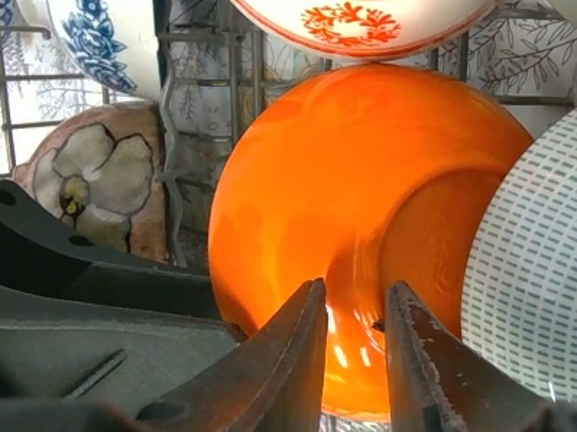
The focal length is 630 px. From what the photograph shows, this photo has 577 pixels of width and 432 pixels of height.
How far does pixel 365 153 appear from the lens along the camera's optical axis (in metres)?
0.161

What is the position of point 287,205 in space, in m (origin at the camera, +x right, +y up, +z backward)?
(0.000, 0.003, -0.167)

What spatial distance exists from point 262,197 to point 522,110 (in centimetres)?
11.0

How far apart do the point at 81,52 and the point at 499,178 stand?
18.3 centimetres

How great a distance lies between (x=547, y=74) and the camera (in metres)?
0.213

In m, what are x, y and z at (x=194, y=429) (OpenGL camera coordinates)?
(-0.010, -0.023, -0.068)

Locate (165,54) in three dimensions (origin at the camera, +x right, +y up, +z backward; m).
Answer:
(-0.049, 0.066, -0.261)

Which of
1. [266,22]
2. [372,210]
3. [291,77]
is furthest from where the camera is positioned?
[291,77]

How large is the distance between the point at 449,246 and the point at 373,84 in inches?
1.95

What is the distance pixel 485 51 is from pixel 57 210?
190 mm

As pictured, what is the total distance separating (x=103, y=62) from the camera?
10.41 inches

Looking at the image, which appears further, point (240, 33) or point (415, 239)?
point (240, 33)

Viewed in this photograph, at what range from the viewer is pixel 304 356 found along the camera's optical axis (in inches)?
4.18

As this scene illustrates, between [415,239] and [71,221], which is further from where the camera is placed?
[71,221]

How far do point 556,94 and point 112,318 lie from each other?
6.41 inches

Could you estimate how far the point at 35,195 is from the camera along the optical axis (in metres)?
0.289

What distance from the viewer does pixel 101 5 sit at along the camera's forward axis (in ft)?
0.800

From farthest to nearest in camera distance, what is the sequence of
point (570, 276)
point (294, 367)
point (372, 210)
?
point (372, 210)
point (570, 276)
point (294, 367)

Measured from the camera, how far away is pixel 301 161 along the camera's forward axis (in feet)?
0.551

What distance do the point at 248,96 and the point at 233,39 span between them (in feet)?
0.094

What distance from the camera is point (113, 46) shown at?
0.837 feet

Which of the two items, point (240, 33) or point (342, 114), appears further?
point (240, 33)

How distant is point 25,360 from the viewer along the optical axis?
18.7 cm
